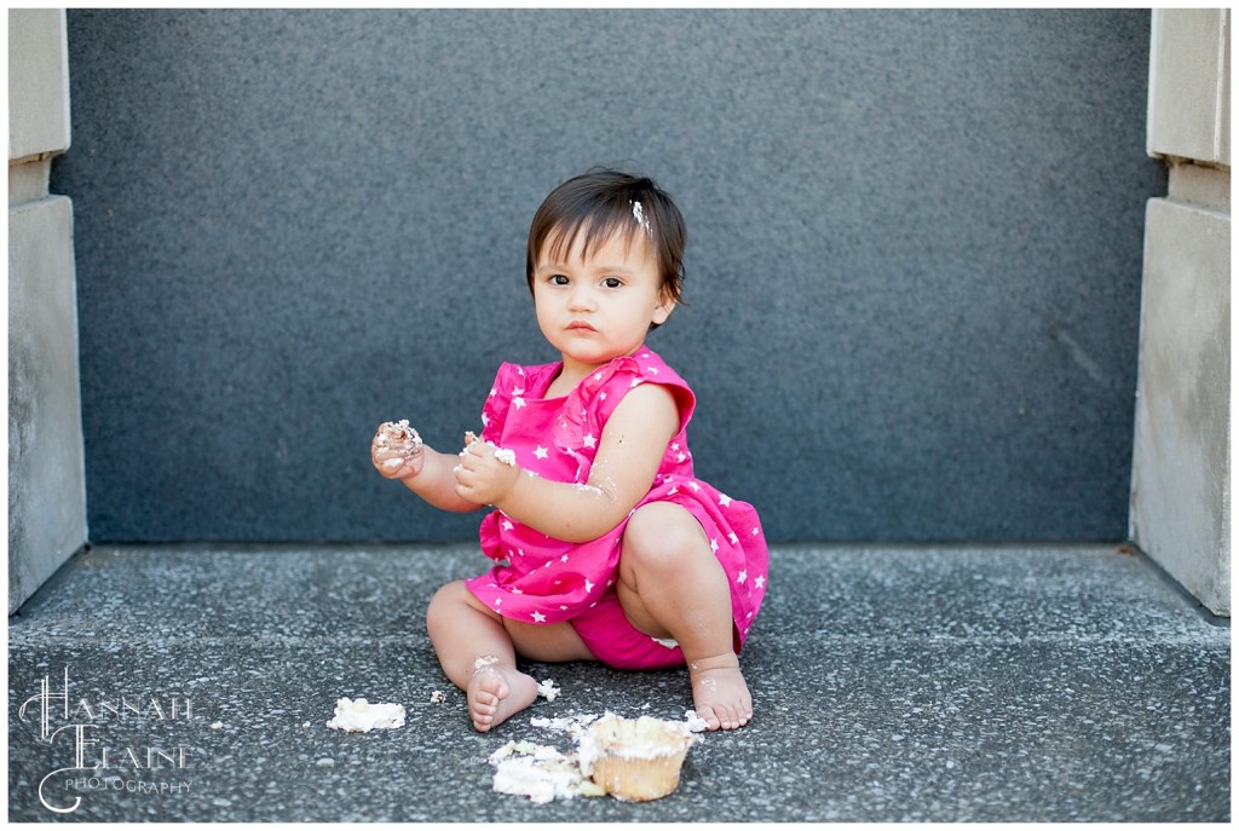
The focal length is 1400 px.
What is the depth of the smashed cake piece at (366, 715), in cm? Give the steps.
Opposite edges: (328, 720), (405, 723)
Actual span ≈ 12.4 cm
Span in pixels = √((405 - 328)² + (723 - 720)²) = 77 px
Distance = focal length · actual span / span in pixels = 1400 · 12.4 / 77 = 225.5 cm
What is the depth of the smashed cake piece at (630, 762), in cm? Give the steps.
Opposite edges: (578, 741), (695, 741)
Actual span ≈ 16.7 cm
Span in pixels = 695 - 578 = 117 px
Distance = focal length · actual span / span in pixels = 1400 · 16.7 / 117 = 199.8 cm
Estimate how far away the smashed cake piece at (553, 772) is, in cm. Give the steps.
Opposite edges: (491, 767), (600, 787)
Actual span ≈ 16.2 cm
Span in pixels = √((600 - 491)² + (787 - 767)²) = 111 px
Distance = focal length · actual span / span in pixels = 1400 · 16.2 / 111 = 204.3 cm
